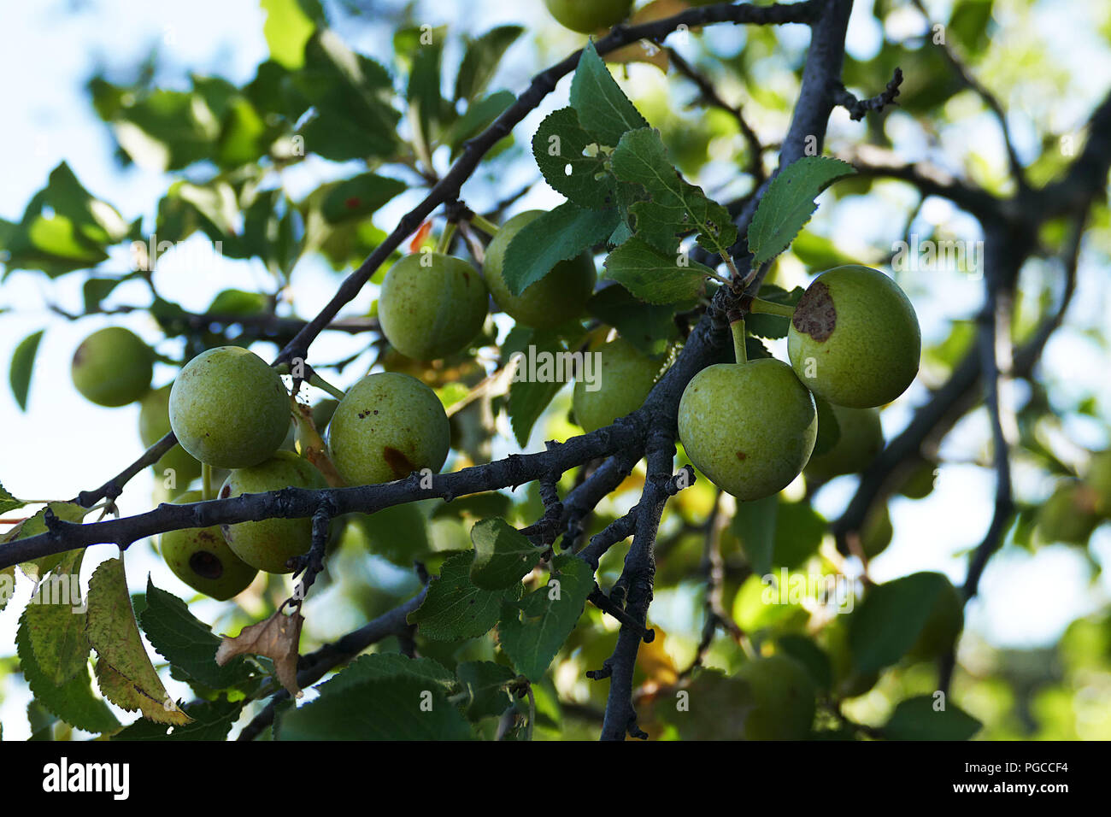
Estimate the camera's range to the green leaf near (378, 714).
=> About 25.7 centimetres from the camera.
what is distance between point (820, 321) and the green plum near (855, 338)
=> Approximately 1.0 centimetres.
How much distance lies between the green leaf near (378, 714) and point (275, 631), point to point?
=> Around 4.5 centimetres.
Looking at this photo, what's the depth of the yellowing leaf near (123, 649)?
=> The camera is 30.9 centimetres from the yellowing leaf near (123, 649).
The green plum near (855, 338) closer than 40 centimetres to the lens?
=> Yep
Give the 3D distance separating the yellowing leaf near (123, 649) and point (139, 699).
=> approx 1.3 centimetres
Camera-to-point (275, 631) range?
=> Roughly 29.0 centimetres from the viewpoint.
